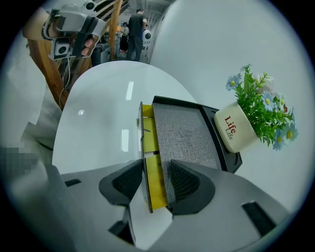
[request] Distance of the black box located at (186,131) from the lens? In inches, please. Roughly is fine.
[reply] 6 inches or so.
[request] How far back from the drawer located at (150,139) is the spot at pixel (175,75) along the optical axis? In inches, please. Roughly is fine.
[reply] Roughly 19 inches.
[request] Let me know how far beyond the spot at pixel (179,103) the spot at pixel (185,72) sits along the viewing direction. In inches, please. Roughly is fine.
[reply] By about 12 inches.
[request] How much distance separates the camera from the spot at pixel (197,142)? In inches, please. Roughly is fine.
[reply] Its depth is about 6 inches.
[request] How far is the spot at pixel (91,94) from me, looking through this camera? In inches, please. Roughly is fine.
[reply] It's about 8 inches away.
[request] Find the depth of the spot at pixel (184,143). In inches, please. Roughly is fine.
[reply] Somewhere near 5 inches.
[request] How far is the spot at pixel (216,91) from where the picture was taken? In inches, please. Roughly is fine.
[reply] The camera is 10 inches from the spot at pixel (216,91).
